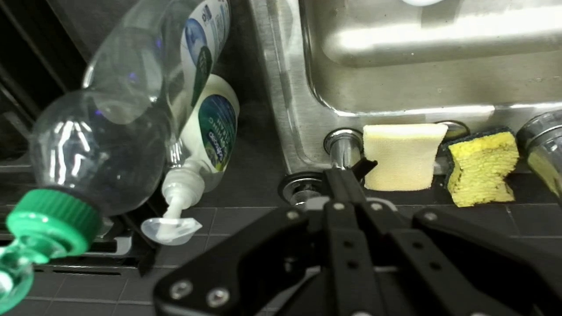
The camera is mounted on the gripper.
[request] From where the camera is, is the white pump bottle at x=215, y=127 the more distant one compared to point x=171, y=216? Write 1 for yes and 0 for no.
[reply] 1
[request] Tell me the distance from the viewpoint to the cloth at x=404, y=158.
[reply] 33.5 centimetres
[request] From the camera's point of view, is point x=340, y=76 more than 90 centimetres away? Write 1 for yes and 0 for no.
[reply] 0
[request] From where this photo was taken, how far away is point x=270, y=229?
[reply] 10.9 centimetres
